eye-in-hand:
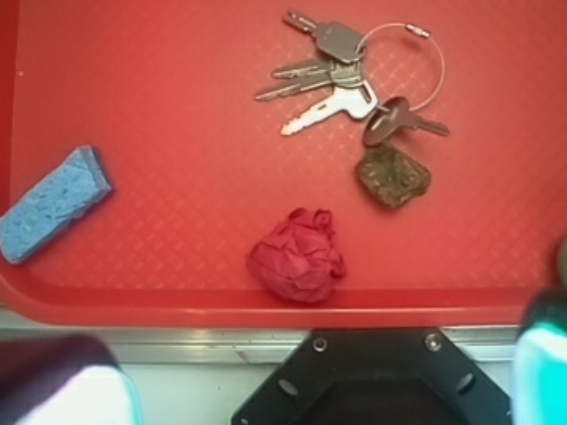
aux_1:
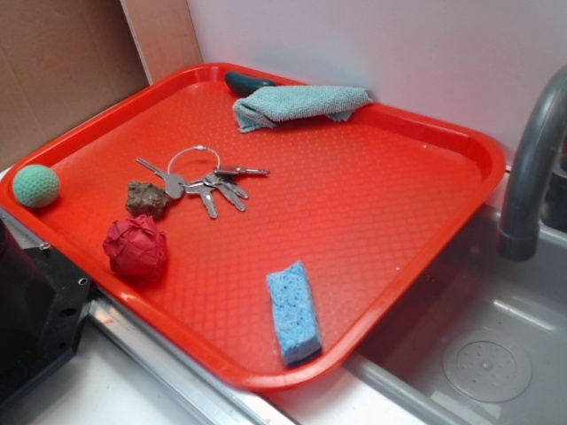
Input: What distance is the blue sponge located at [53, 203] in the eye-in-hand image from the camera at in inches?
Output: Close to 11.1 inches.
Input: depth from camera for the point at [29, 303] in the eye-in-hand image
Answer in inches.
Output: That's 11.3 inches.
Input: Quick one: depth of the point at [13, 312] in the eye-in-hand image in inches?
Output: I'd say 12.2 inches.
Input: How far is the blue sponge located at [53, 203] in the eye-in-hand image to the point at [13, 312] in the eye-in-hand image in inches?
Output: They're about 3.0 inches apart.
